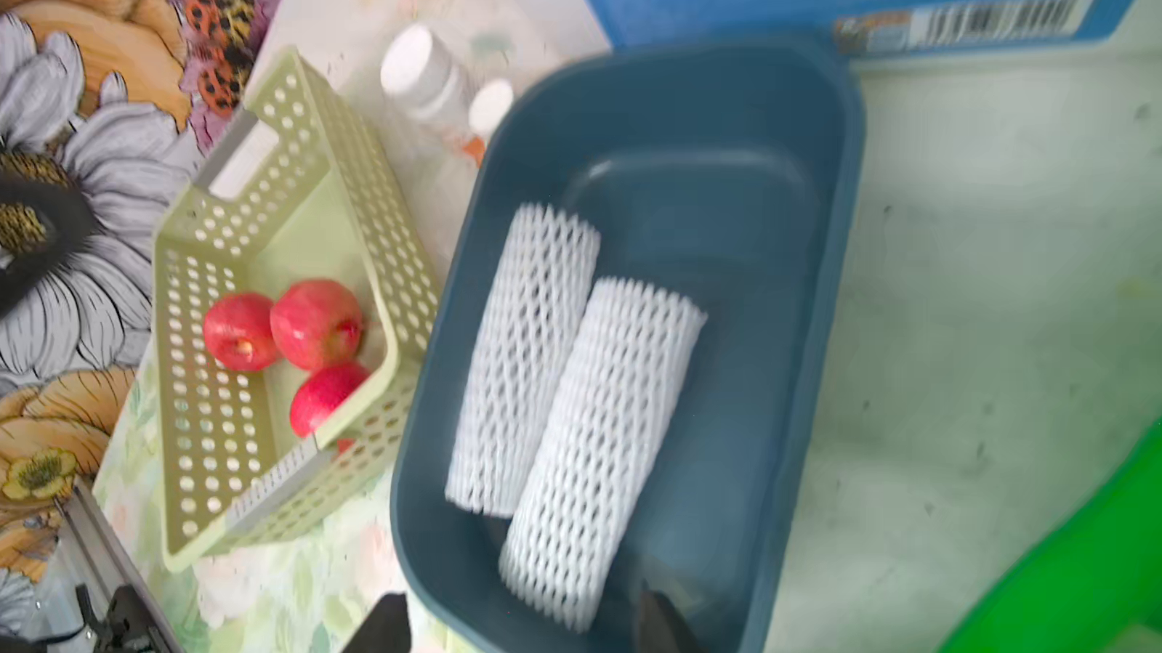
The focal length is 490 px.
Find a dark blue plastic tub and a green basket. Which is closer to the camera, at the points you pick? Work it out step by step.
Dark blue plastic tub: pixel (697, 147), depth ≈ 25.5 cm
Green basket: pixel (319, 214), depth ≈ 44.4 cm
Comparison: 25.5 < 44.4
Answer: dark blue plastic tub
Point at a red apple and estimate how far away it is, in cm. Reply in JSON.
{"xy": [314, 317], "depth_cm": 33.3}
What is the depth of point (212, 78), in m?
0.606
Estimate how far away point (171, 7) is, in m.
0.562
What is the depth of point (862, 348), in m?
0.202
